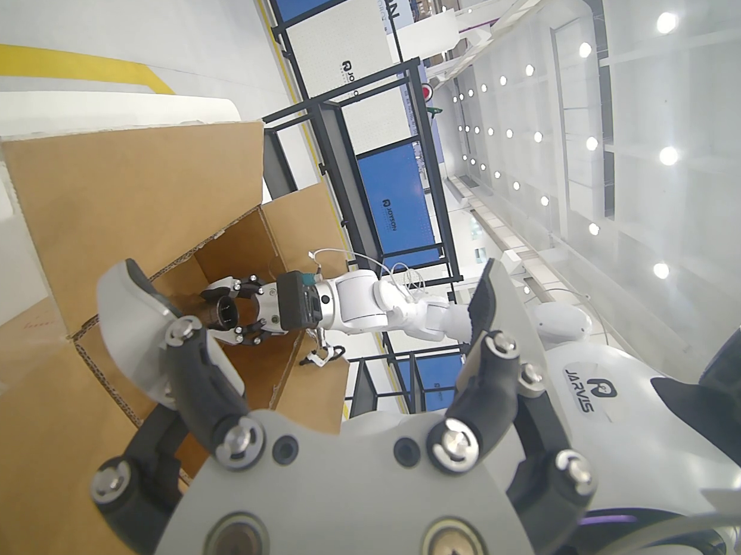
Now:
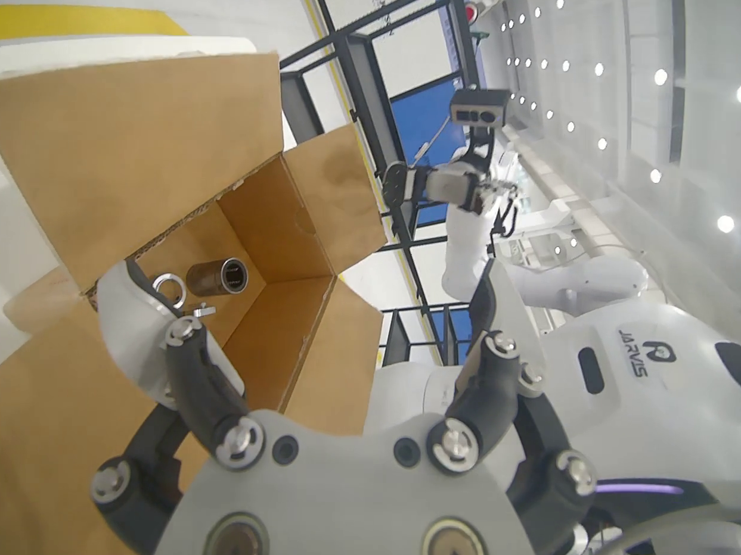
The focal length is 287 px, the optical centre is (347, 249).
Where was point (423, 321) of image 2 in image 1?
[389, 370]
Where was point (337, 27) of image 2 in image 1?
[311, 93]
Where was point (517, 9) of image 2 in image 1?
[467, 84]
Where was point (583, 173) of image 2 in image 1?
[530, 226]
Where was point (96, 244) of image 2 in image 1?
[89, 288]
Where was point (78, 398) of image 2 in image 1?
[60, 440]
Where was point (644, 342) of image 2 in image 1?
[587, 380]
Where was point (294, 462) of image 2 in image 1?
on the gripper
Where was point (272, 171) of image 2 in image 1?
[251, 222]
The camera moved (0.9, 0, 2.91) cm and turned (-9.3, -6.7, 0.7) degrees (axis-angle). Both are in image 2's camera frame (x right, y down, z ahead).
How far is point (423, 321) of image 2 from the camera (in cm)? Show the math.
In image 1: (389, 370)
Lens distortion: small
With the camera's turn undone = (389, 370) rotated by (9.3, 6.7, -0.7) degrees = (422, 320)
Parallax in x = 422 − 423 = -1 px, too small to triangulate
Estimated depth ≈ 385.0 cm
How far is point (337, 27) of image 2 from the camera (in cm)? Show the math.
In image 1: (311, 93)
Lens distortion: too large to triangulate
Estimated depth ≈ 254.7 cm
